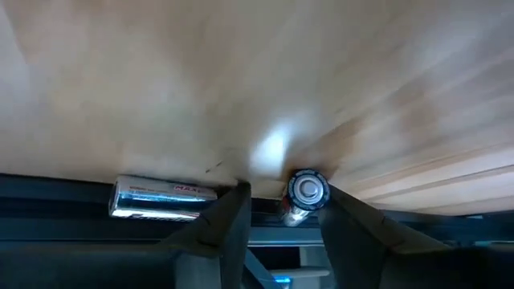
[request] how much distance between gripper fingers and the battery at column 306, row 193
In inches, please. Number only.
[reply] 0.9
